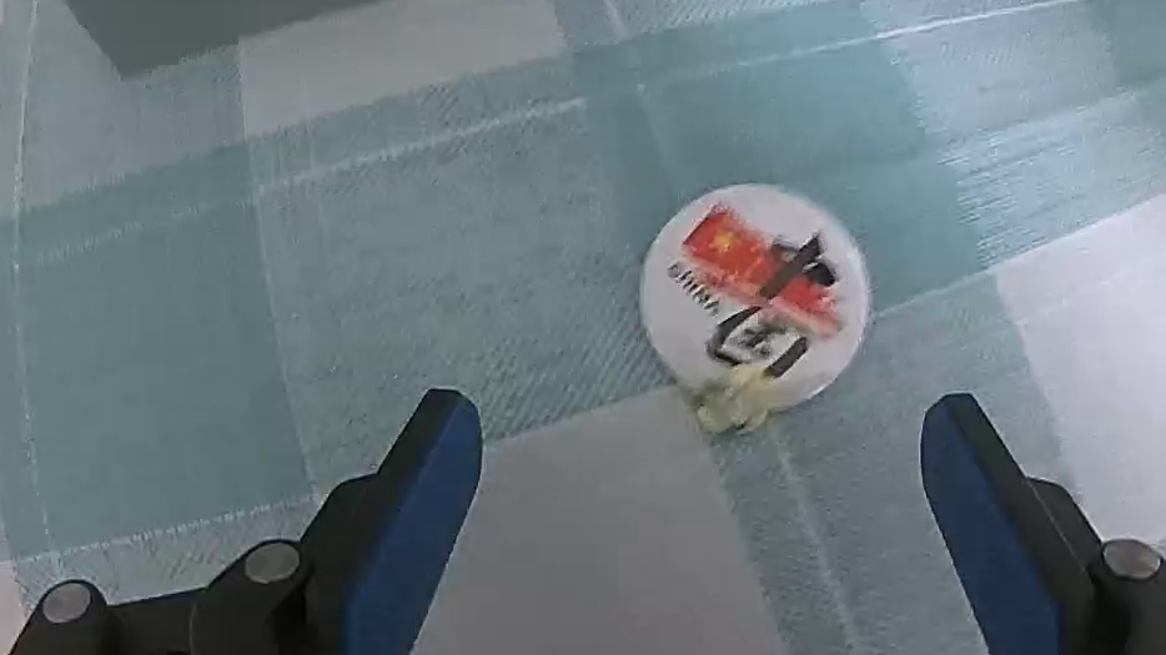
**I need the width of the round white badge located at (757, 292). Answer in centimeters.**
4.2

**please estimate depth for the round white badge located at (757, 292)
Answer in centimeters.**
13.8

